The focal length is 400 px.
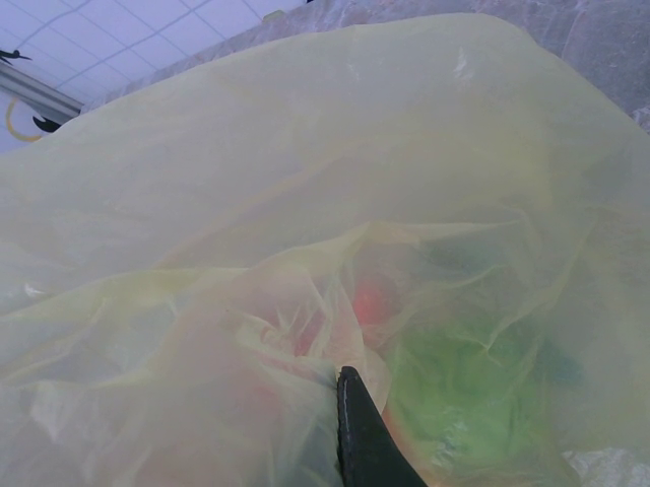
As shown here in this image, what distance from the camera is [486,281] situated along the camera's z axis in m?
0.238

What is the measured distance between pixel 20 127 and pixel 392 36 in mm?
701

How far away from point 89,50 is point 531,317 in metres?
0.669

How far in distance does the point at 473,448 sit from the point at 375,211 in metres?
0.159

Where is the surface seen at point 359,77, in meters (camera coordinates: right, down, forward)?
(0.024, -0.133, 0.315)

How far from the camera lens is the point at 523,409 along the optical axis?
8.16 inches

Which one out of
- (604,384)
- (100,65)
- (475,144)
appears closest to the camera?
(604,384)

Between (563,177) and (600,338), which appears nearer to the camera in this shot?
(600,338)

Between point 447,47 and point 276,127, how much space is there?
144mm

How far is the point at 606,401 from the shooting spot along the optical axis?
0.193 metres

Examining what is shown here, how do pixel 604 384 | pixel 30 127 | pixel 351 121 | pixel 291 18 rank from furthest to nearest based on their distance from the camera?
1. pixel 30 127
2. pixel 291 18
3. pixel 351 121
4. pixel 604 384

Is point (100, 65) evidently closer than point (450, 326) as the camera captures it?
No

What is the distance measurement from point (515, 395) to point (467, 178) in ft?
0.448

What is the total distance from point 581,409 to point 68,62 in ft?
2.523

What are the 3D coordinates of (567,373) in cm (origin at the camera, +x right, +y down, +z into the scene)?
(12.5, 6.8, 20.6)

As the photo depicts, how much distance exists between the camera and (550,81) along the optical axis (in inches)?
9.82

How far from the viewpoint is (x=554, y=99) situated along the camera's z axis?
0.247 m

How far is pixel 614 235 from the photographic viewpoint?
0.214 m

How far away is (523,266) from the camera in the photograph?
0.765ft

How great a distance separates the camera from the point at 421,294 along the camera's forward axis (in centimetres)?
24.8

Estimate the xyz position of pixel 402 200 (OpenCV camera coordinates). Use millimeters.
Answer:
(52, -31, 282)

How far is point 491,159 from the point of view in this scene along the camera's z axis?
10.24 inches
